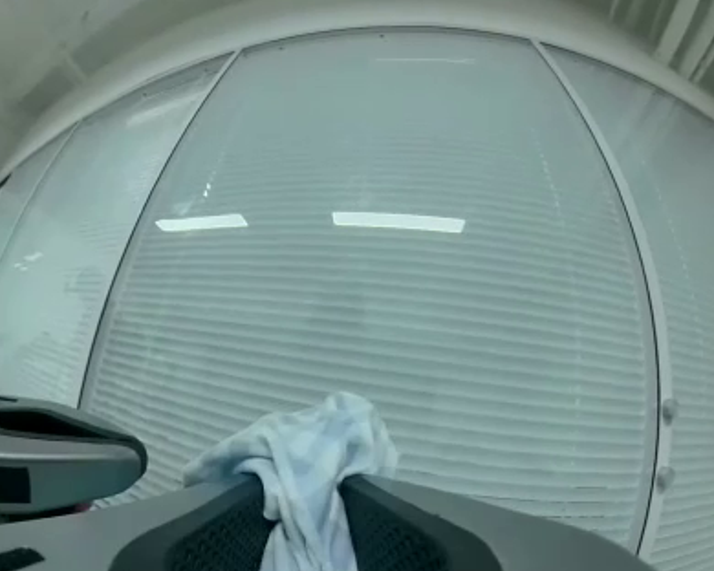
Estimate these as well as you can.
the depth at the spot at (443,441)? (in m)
The spot at (443,441) sits about 0.341 metres away.

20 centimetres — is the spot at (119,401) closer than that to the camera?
No

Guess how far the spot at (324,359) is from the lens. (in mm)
399 millimetres or so.

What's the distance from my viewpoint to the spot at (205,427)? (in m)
Its depth is about 0.362 metres.

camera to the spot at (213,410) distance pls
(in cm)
I'd say 37.3 centimetres.

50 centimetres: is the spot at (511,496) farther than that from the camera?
No

